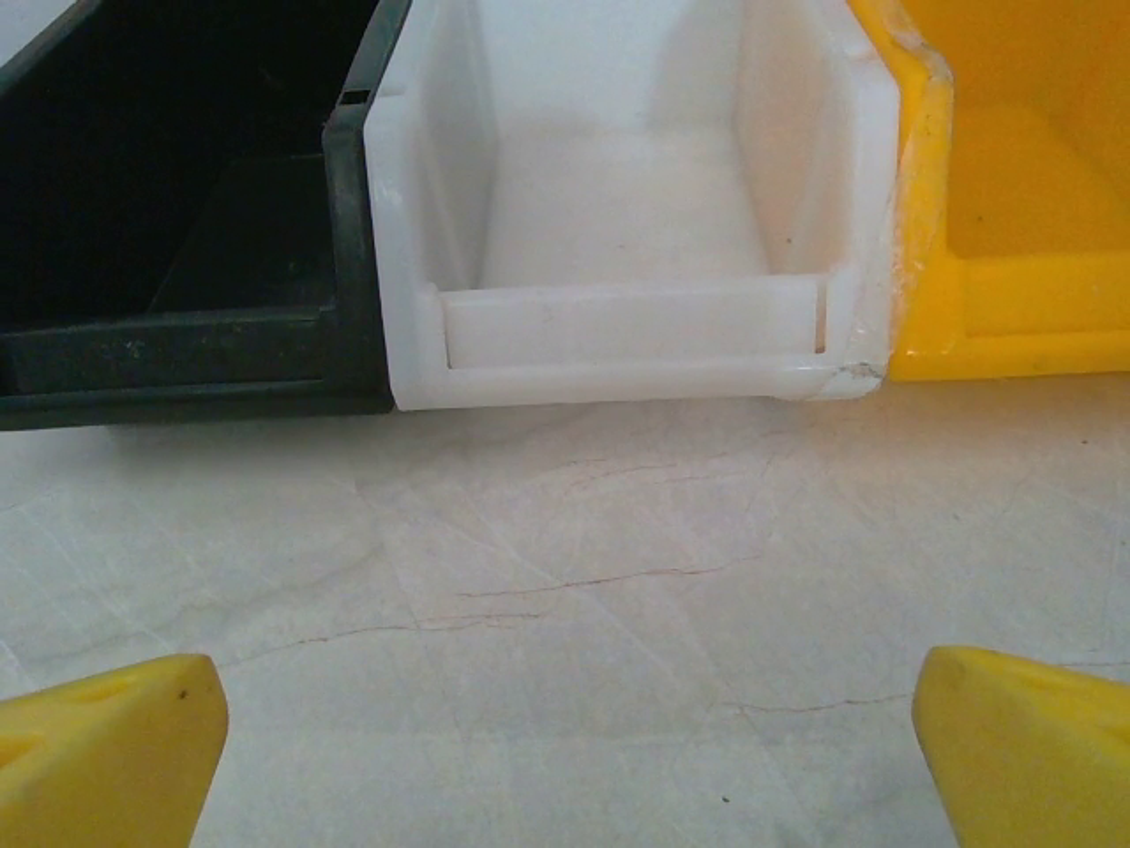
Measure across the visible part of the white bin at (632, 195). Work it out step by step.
Actual size ≈ 11.9 cm
Opposite edges: (373, 204), (890, 204)
Size in pixels = 890 - 373 = 517 px
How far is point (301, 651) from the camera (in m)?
0.17
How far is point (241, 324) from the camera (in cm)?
17.5
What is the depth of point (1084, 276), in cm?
15.7
